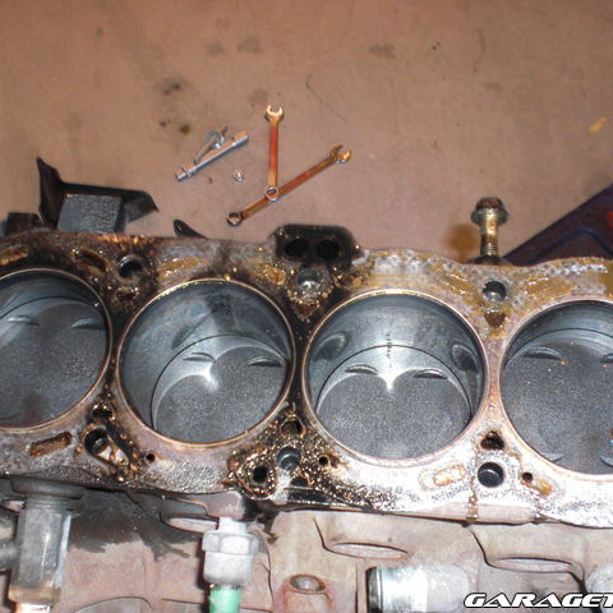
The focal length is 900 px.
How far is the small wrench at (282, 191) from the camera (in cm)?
103.0
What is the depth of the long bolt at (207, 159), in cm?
108.8
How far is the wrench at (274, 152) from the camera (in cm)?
104.7
